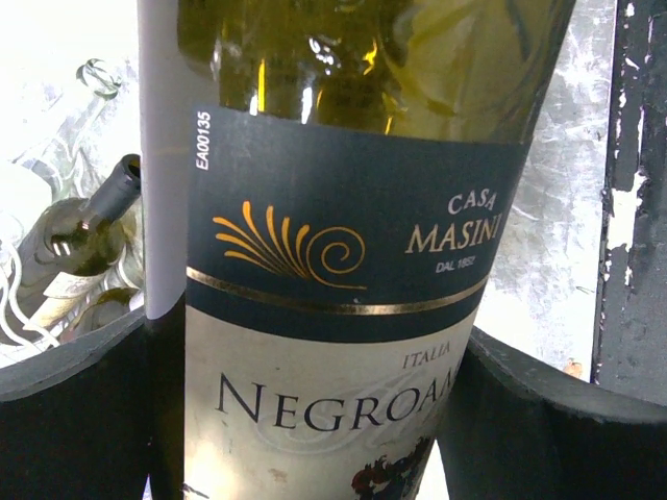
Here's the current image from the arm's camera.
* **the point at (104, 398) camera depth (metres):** 0.089
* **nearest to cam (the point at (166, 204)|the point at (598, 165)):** point at (166, 204)
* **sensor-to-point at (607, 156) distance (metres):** 0.222
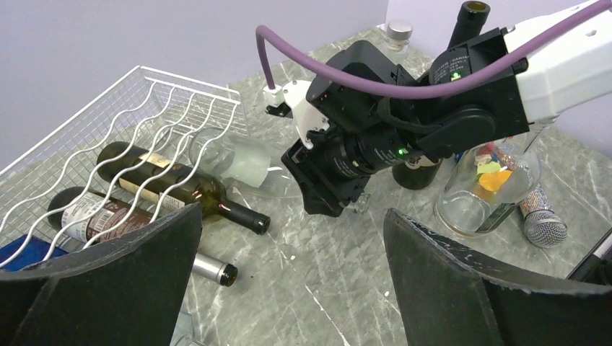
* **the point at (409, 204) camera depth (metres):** 0.522
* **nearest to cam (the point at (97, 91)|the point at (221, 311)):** point at (221, 311)
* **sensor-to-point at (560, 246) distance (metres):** 0.470
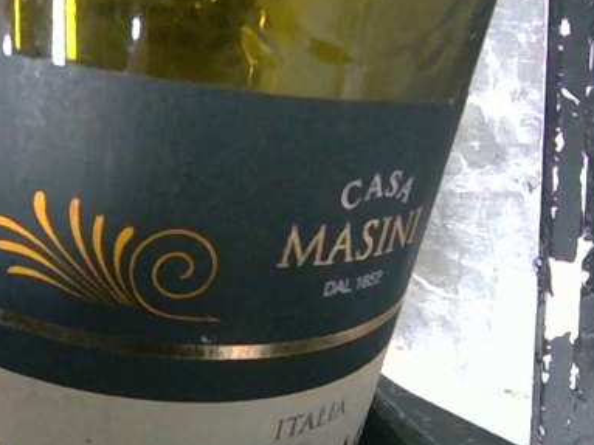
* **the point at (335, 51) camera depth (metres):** 0.066
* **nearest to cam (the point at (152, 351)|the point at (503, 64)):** point at (152, 351)
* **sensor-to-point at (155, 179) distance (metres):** 0.062
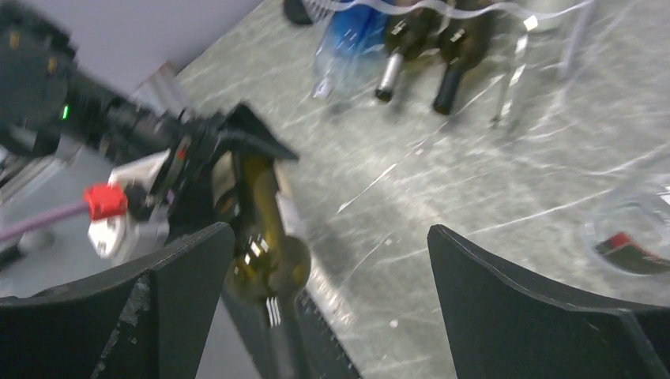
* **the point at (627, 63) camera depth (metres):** 0.465
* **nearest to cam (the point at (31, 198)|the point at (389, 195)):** point at (389, 195)
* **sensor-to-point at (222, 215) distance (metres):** 0.295
